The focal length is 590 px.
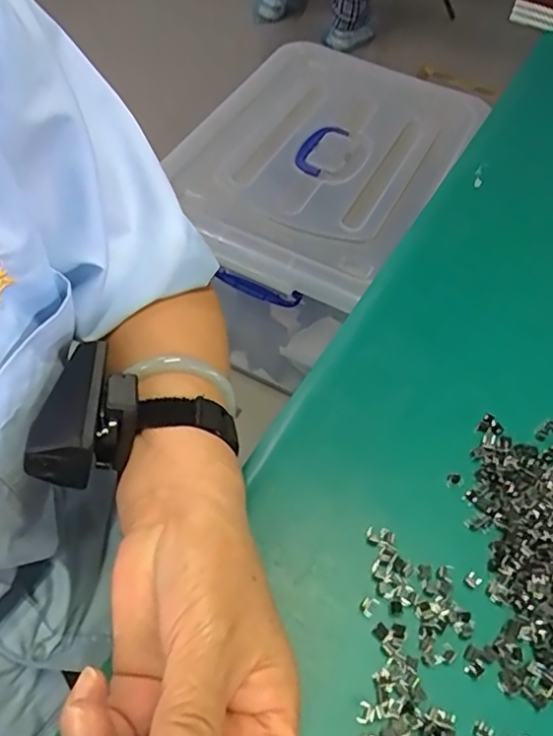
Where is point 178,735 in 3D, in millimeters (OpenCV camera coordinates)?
(-30, 113, 183)

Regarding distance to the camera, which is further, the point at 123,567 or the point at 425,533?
the point at 425,533

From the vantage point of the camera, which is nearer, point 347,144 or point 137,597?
point 137,597

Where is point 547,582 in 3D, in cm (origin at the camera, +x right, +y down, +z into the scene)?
(13.8, 10.9, 30.4)

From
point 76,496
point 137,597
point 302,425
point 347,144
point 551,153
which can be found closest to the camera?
point 137,597

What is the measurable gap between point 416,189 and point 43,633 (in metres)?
1.067

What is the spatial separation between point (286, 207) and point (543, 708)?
865mm

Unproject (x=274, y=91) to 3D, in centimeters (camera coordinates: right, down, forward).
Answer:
(-0.4, -54.4, 116.2)

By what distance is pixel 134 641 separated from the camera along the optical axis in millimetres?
237

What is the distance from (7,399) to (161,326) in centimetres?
9.1

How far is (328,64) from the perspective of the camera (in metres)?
1.279

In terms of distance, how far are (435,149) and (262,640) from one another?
113.2 centimetres

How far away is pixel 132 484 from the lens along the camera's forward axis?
0.270 metres

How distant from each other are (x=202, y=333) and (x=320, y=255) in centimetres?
63.5

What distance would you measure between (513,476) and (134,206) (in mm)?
258

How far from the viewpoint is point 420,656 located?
287 millimetres

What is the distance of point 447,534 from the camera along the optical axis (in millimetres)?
322

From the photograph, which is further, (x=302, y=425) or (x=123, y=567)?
(x=302, y=425)

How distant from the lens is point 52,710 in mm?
385

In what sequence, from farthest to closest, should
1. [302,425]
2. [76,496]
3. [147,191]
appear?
[76,496], [302,425], [147,191]

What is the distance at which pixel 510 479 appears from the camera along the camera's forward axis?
33.6cm

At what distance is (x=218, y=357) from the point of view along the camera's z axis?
0.332 metres

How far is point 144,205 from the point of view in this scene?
0.319 metres
